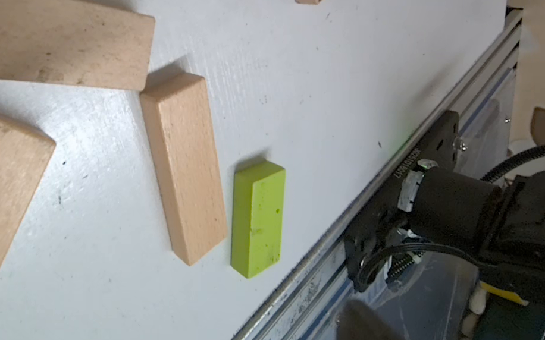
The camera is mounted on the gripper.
Is the lime green block at column 258, row 217 farther from the camera than the spot at column 119, row 55? Write 1 for yes and 0 for no.

1

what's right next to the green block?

A long plain wooden block is next to it, on the white surface.

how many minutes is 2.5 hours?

150 minutes

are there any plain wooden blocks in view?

Yes, there are several.

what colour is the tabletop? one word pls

White

